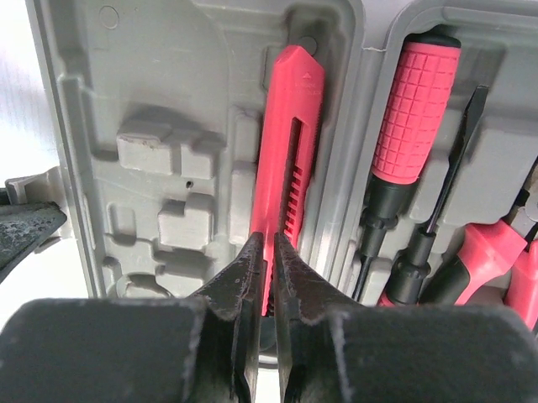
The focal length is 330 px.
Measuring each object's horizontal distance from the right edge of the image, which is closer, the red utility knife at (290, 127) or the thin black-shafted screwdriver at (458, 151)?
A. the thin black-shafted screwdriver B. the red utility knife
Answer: A
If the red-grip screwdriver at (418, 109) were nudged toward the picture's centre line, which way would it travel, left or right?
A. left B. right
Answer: A
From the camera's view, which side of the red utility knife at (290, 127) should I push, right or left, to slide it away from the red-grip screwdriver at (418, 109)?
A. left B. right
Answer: B
